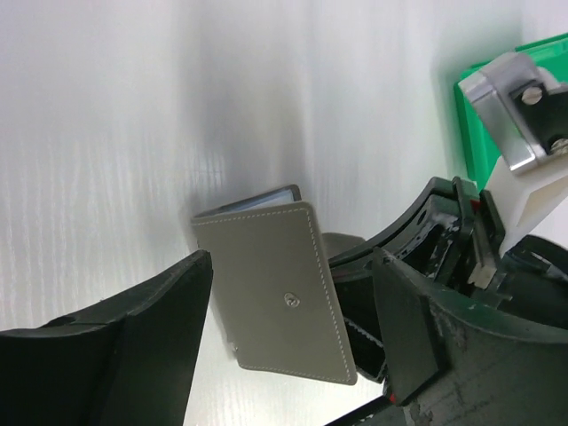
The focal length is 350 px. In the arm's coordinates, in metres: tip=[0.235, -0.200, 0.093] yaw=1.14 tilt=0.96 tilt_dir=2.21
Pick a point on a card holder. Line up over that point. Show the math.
Card holder: at (275, 295)
Spot straight below the gripper: (250, 246)
Error right in the picture ≈ 0.013 m
Error up in the picture ≈ -0.026 m
Picture right, in the arm's axes = (cos(yaw), sin(yaw)) = (cos(1.14), sin(1.14)) = (0.418, 0.909)
Picture up, in the arm's axes = (-sin(yaw), cos(yaw)) = (-0.909, 0.418)
Move = error right * picture right + error up * picture up = 0.013 * (0.418, 0.909) + (-0.026) * (-0.909, 0.418) = (0.029, 0.001) m
Goal = tip + move = (0.235, -0.200) + (0.029, 0.001) = (0.264, -0.199) m
Length of the move = sqrt(0.029^2 + 0.001^2) = 0.029 m
Lined up to begin with (within 0.02 m)? 0.029 >= 0.02, so no
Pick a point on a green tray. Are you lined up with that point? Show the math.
Green tray: at (548, 52)
Spot straight below the gripper: (250, 246)
Error right in the picture ≈ 0.260 m
Error up in the picture ≈ 0.143 m
Picture right, in the arm's axes = (cos(yaw), sin(yaw)) = (cos(1.14), sin(1.14)) = (0.418, 0.909)
Picture up, in the arm's axes = (-sin(yaw), cos(yaw)) = (-0.909, 0.418)
Move = error right * picture right + error up * picture up = 0.260 * (0.418, 0.909) + 0.143 * (-0.909, 0.418) = (-0.021, 0.296) m
Goal = tip + move = (0.235, -0.200) + (-0.021, 0.296) = (0.214, 0.096) m
Length of the move = sqrt((-0.021)^2 + 0.296^2) = 0.297 m
Lined up (within 0.02 m)? 0.297 >= 0.02, so no
